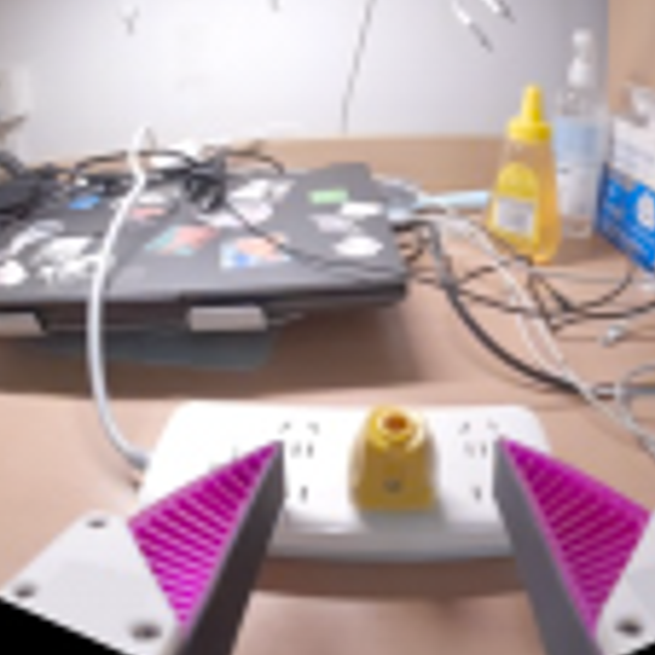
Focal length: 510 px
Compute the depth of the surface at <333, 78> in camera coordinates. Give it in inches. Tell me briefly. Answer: Along the camera's viewing axis, the surface at <333, 78> is 25 in out.
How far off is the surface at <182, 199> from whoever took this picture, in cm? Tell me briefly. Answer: The camera is separated from the surface at <182, 199> by 42 cm.
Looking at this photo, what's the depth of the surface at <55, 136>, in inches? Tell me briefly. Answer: In camera coordinates, the surface at <55, 136> has a depth of 26 in.
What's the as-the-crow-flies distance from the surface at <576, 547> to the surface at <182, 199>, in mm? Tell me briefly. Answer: distance from the surface at <576, 547> to the surface at <182, 199> is roughly 401 mm
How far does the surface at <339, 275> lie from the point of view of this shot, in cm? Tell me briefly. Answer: The z-distance from the camera to the surface at <339, 275> is 29 cm.
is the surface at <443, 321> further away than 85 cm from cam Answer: No
